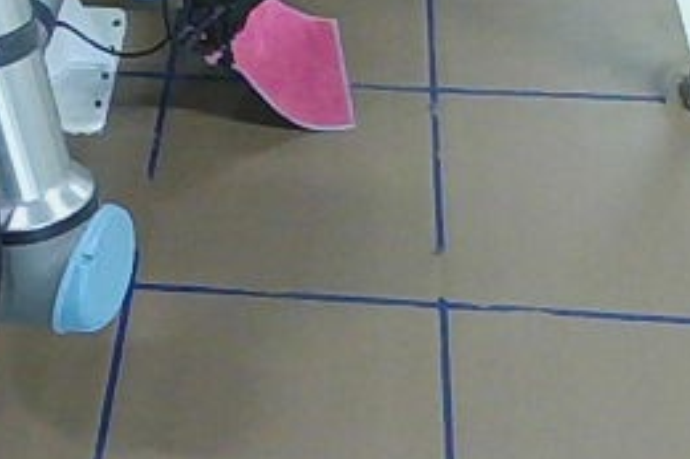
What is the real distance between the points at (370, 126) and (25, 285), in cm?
71.8
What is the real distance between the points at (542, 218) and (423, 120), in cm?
23.2
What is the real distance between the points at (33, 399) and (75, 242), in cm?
37.4
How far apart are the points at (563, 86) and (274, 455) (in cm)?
75.7
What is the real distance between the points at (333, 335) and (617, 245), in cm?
41.0
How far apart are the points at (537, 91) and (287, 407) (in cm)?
66.5
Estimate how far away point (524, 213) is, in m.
1.323
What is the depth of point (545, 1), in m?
1.583
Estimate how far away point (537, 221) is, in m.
1.315
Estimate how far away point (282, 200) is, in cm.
133.6
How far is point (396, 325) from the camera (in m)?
1.214
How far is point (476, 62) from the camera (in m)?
1.496
